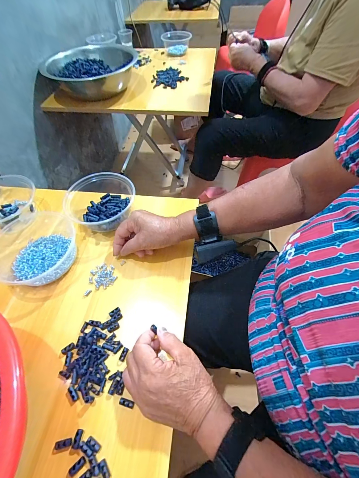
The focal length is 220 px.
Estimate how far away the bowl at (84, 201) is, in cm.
44.6
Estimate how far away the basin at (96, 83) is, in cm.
76.1
